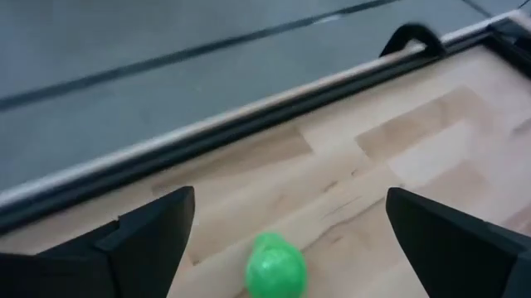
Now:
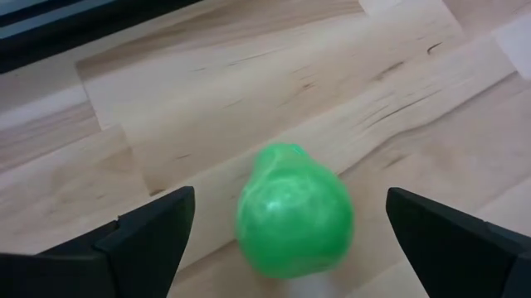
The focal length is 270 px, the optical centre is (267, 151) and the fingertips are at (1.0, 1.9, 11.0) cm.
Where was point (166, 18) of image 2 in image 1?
[204, 157]
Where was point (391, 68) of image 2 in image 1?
[331, 184]
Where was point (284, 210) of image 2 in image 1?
[271, 266]
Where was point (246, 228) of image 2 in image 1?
[251, 279]
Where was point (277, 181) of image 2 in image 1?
[267, 252]
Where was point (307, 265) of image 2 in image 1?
out of view
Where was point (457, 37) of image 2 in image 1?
[367, 165]
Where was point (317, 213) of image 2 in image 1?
[288, 268]
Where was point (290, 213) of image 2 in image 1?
[274, 267]
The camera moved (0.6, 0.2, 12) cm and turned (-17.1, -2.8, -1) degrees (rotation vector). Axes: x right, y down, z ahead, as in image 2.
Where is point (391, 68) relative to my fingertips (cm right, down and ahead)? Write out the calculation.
Same point in image 1: (331, 184)
Lens distortion: small
Without the rotation = (331, 184) rotated by (17.1, 2.8, 1) degrees = (346, 104)
Shift in x = 346 - 391 = -45 px
Pixels from centre = 346 - 267 = 79 px
Depth = (focal length * move right - pixels from centre * move ahead) / shift = (270 * 0.6 - 79 * 12) / (-45) = (162 - 948) / (-45) = -786 / (-45) = 17.5 cm
Right of the camera = (x - centre x) * depth / focal length = (391 - 267) * 17.5 / 270 = 8.0 cm
Down from the camera = (y - centre y) * depth / focal length = (68 - 151) * 17.5 / 270 = -5.4 cm
Offset = (right, down, depth) - fingertips = (8.0, -5.4, 17.5) - (1.0, 1.9, 11.0) = (7.0, -7.3, 6.5) cm
Between the fingers? no
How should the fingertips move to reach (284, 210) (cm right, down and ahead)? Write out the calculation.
Same point in image 1: (271, 266)
Lens distortion: small
Without the rotation = (271, 266) rotated by (17.1, 2.8, 1) degrees = (282, 179)
Shift in y = 179 - 210 = -31 px
Pixels from centre = 179 - 151 = 28 px
Depth = (focal length * move down - pixels from centre * move ahead) / shift = (270 * 0.2 - 28 * 12) / (-31) = (54 - 336) / (-31) = -282 / (-31) = 9.1 cm
Right of the camera = (x - centre x) * depth / focal length = (284 - 267) * 9.1 / 270 = 0.6 cm
Down from the camera = (y - centre y) * depth / focal length = (210 - 151) * 9.1 / 270 = 2.0 cm
Offset = (right, down, depth) - fingertips = (0.6, 2.0, 9.1) - (1.0, 1.9, 11.0) = (-0.4, 0.1, -1.9) cm
Between the fingers? yes
